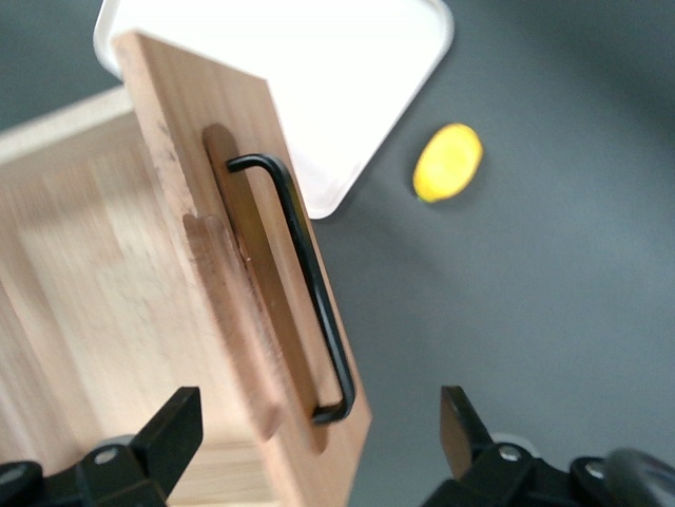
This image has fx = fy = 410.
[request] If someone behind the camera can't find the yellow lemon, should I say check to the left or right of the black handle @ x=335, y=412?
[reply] Right.
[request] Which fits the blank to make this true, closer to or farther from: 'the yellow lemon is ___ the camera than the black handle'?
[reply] Farther from.
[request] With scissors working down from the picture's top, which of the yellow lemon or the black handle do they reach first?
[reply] The yellow lemon.
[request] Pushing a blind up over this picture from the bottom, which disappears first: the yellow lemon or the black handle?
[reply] The black handle.
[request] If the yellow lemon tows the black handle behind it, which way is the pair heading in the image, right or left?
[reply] Right.
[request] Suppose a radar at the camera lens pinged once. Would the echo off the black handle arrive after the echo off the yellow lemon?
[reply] No.
